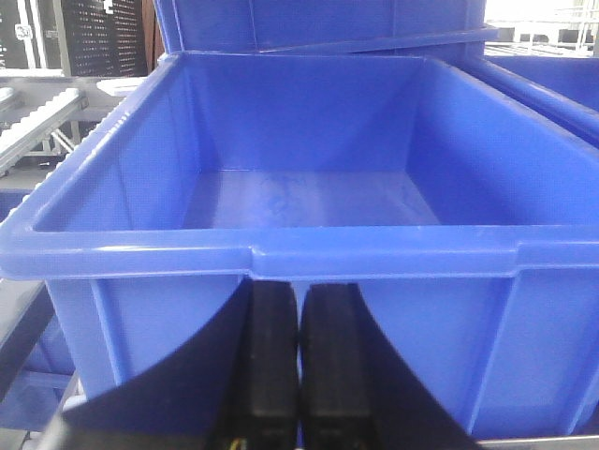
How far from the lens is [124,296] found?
0.228 metres

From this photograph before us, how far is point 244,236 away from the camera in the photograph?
0.696 ft

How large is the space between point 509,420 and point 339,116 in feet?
1.490

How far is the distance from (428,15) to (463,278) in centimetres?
51.5

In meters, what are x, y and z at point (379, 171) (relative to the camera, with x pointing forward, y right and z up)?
(0.689, 0.136, 0.048)

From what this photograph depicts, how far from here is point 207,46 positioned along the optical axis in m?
0.645

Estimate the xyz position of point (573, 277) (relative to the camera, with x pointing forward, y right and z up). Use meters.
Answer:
(0.228, 0.139, -0.036)

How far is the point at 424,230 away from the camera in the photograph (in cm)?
22.1

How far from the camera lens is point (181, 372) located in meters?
0.076

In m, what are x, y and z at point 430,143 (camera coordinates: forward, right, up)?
(0.595, 0.183, 0.076)

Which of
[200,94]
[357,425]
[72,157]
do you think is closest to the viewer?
[357,425]

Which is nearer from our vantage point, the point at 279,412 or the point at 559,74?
the point at 279,412

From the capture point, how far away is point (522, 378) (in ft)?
0.870

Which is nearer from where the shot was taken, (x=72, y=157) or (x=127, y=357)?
(x=127, y=357)

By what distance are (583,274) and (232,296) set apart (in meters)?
0.197

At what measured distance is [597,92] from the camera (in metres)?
0.699

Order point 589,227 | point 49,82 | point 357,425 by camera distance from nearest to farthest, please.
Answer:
point 357,425, point 589,227, point 49,82

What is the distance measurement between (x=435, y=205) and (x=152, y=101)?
0.354 m

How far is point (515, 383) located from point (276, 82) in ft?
1.551

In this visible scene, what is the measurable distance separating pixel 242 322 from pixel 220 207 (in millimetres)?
496

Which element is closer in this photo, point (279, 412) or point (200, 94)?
point (279, 412)

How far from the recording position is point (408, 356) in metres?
0.253

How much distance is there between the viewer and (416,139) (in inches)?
25.48
